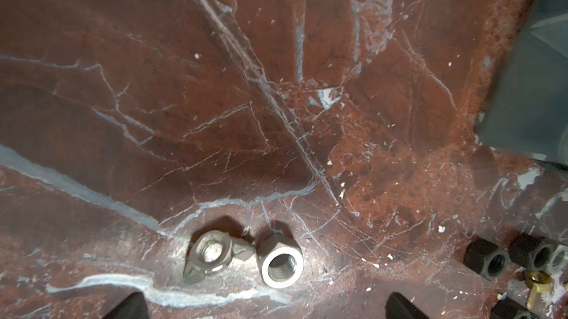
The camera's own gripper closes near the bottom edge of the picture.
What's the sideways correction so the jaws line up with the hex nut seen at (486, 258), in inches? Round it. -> right: 6 inches
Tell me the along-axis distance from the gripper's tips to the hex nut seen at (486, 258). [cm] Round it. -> 6 centimeters
